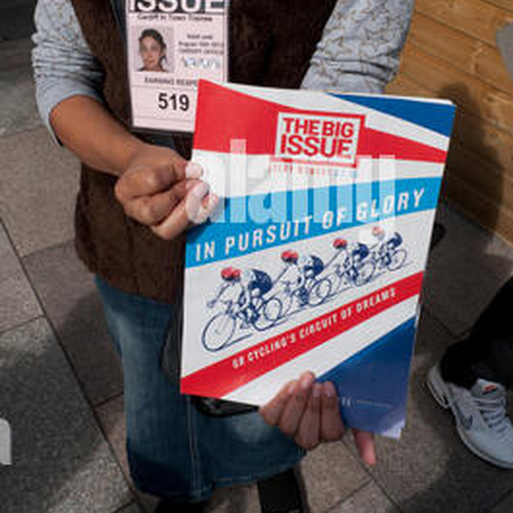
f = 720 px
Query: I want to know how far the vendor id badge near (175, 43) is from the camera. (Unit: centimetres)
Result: 71.8 centimetres
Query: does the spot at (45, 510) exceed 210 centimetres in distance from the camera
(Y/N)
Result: N
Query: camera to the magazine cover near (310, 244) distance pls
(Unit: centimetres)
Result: 63.9 centimetres
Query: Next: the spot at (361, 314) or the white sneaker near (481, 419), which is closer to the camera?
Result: The spot at (361, 314)
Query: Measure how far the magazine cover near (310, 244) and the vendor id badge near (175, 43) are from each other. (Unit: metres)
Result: 0.251 metres
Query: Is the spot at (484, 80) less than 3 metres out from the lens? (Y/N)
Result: Y
